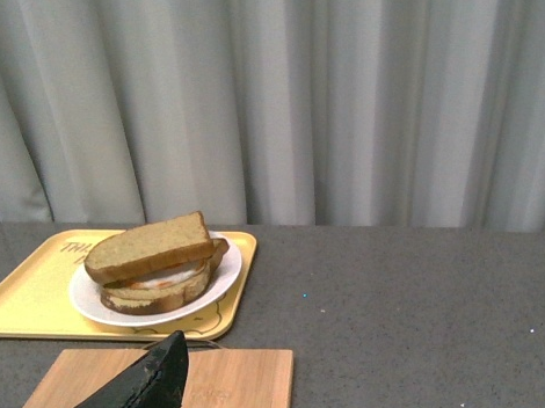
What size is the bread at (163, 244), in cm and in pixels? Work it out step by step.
Actual size: about 13.6 cm
Endpoints: (85, 265), (207, 233)
Apparent size = sqrt((207 - 85)^2 + (265 - 233)^2) = 126 px
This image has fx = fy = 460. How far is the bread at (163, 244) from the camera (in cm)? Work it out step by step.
Distance from the camera = focal length * actual size / apparent size = 460 * 13.6 / 126 = 49.7 cm
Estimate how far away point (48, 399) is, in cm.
42.2
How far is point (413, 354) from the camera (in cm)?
49.1
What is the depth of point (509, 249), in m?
0.680
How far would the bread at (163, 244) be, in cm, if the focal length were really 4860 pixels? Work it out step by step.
Distance from the camera = focal length * actual size / apparent size = 4860 * 13.6 / 126 = 524.6 cm
